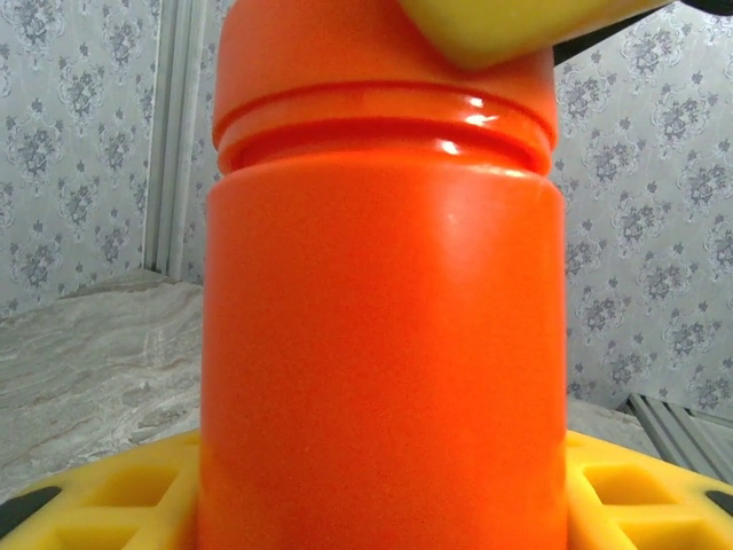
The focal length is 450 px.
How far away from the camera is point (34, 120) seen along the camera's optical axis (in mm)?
462

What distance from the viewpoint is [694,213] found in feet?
1.828

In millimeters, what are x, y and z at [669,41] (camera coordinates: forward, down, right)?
(518, -272, 346)

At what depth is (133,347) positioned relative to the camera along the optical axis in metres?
0.459

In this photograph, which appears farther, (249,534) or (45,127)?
(45,127)

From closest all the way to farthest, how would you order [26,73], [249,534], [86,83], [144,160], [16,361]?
1. [249,534]
2. [16,361]
3. [26,73]
4. [86,83]
5. [144,160]

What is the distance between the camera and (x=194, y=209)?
689mm

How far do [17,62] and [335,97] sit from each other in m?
0.537

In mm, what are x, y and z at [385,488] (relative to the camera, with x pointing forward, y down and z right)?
(52, 25, 2)

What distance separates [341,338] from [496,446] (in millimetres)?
23

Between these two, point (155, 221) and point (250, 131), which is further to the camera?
point (155, 221)

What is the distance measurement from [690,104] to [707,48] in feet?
0.199

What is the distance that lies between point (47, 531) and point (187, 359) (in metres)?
0.438

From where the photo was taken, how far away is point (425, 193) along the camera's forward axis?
0.171ft

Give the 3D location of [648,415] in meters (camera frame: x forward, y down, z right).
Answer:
(0.574, 0.180, 0.357)

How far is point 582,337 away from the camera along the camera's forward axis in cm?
62.1

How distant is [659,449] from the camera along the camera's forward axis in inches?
19.90

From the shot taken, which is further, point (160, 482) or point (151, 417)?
point (151, 417)

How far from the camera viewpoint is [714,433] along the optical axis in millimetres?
563

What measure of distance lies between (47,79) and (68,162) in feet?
0.294

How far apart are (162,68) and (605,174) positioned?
608 mm

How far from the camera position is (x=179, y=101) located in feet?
2.072

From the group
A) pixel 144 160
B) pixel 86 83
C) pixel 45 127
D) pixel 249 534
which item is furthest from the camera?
pixel 144 160
